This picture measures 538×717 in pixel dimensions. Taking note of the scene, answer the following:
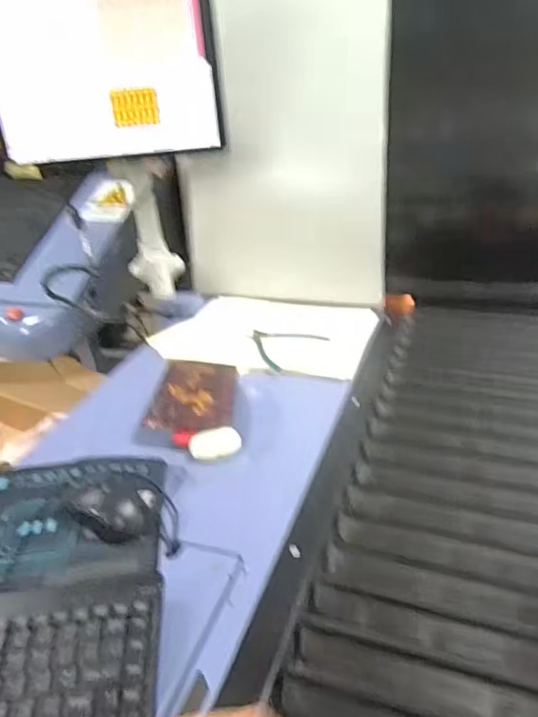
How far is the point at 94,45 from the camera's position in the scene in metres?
0.857

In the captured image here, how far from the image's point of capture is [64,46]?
2.809 feet

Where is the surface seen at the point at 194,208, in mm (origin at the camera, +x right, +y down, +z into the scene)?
(-140, -283, 1054)

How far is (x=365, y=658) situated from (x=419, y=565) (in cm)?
10.8

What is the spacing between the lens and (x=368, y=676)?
0.456 m

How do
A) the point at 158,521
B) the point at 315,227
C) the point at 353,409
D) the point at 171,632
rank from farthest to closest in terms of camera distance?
1. the point at 315,227
2. the point at 353,409
3. the point at 158,521
4. the point at 171,632

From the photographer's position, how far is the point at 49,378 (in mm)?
1599

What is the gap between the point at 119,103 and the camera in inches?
35.50

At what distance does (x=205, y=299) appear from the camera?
109.1 centimetres

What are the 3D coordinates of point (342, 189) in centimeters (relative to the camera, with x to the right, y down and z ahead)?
(12.8, -29.4, 97.4)

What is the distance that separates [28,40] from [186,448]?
66.2 centimetres

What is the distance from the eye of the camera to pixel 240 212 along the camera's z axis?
1.006m

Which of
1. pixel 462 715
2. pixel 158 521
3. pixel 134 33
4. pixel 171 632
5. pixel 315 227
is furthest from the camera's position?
pixel 315 227

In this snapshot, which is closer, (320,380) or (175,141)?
(320,380)

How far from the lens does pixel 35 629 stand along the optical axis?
463 mm

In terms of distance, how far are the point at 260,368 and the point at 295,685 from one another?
47.7 centimetres

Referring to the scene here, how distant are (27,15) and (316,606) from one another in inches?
35.15

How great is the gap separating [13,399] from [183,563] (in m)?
1.017

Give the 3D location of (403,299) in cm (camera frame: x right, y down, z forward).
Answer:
(25.8, -11.3, 108.4)

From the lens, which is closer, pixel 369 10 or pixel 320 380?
pixel 320 380

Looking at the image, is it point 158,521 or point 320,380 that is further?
point 320,380

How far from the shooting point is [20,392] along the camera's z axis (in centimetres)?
144.9

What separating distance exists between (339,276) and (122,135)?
0.442 metres
